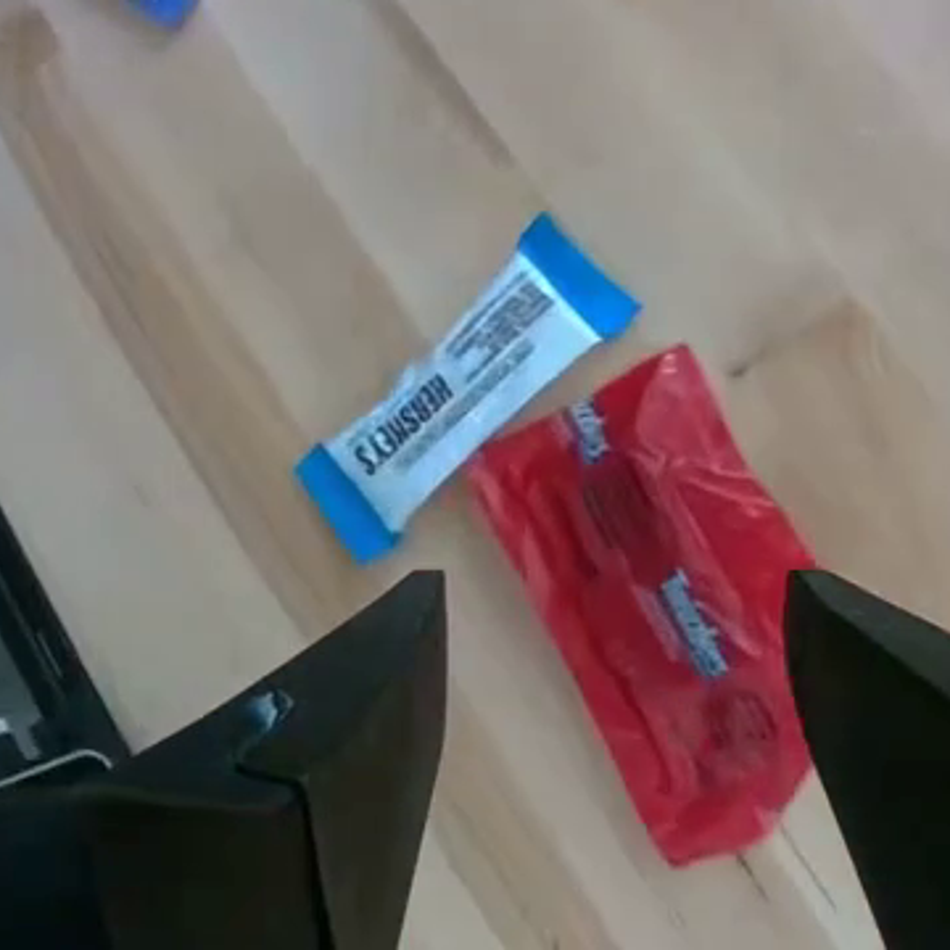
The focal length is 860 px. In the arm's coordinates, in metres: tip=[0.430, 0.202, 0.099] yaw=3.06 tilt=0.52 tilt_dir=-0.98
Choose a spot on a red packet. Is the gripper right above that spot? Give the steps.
Red packet: at (658, 595)
Spot straight below the gripper: (742, 568)
Error right in the picture: about -0.019 m
Error up in the picture: about -0.007 m
Picture right, in the arm's axes = (cos(yaw), sin(yaw)) = (cos(3.06), sin(3.06)) = (-0.997, 0.082)
Picture up, in the arm's axes = (-sin(yaw), cos(yaw)) = (-0.082, -0.997)
Move = error right * picture right + error up * picture up = -0.019 * (-0.997, 0.082) + (-0.007) * (-0.082, -0.997) = (0.020, 0.005) m
New position = tip + move = (0.430, 0.202) + (0.020, 0.005) = (0.450, 0.207) m
Length of the move = sqrt(0.020^2 + 0.005^2) = 0.021 m
Lined up (within 0.02 m)? 0.021 >= 0.02, so no
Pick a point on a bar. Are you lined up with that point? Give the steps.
Bar: at (465, 389)
Spot straight below the gripper: (742, 568)
Error right in the picture: about -0.065 m
Error up in the picture: about 0.042 m
Picture right, in the arm's axes = (cos(yaw), sin(yaw)) = (cos(3.06), sin(3.06)) = (-0.997, 0.082)
Picture up, in the arm's axes = (-sin(yaw), cos(yaw)) = (-0.082, -0.997)
Move = error right * picture right + error up * picture up = -0.065 * (-0.997, 0.082) + 0.042 * (-0.082, -0.997) = (0.061, -0.047) m
New position = tip + move = (0.430, 0.202) + (0.061, -0.047) = (0.491, 0.155) m
Length of the move = sqrt(0.061^2 + (-0.047)^2) = 0.077 m
Lined up (within 0.02 m)? 0.077 >= 0.02, so no
